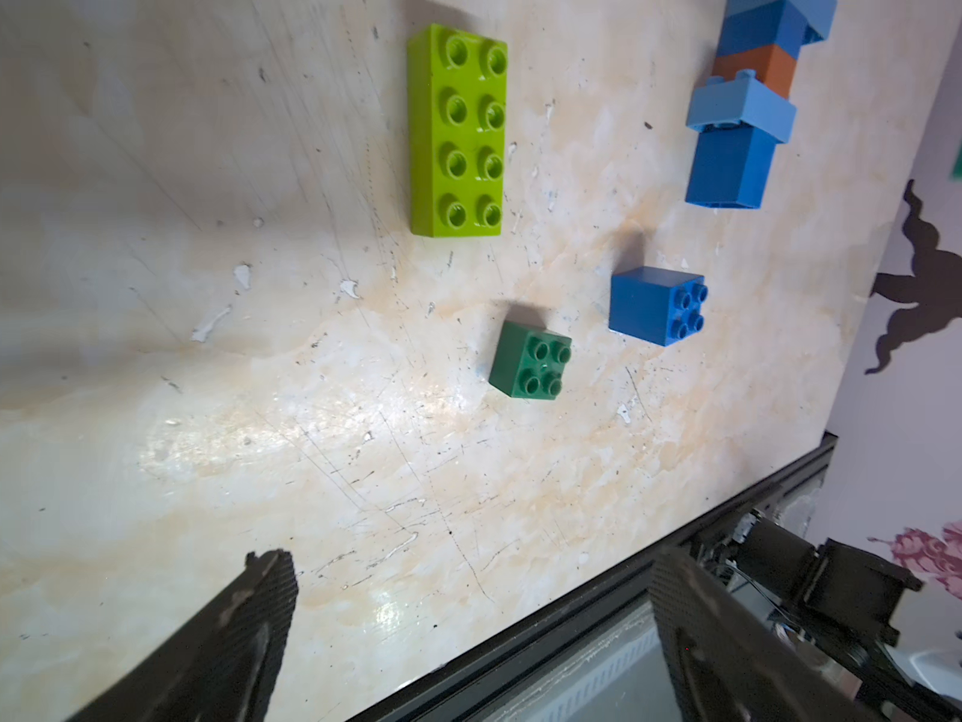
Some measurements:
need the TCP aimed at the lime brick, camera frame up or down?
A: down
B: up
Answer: B
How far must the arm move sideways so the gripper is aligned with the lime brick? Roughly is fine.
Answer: 3 mm left
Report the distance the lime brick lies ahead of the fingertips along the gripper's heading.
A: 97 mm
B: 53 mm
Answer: A
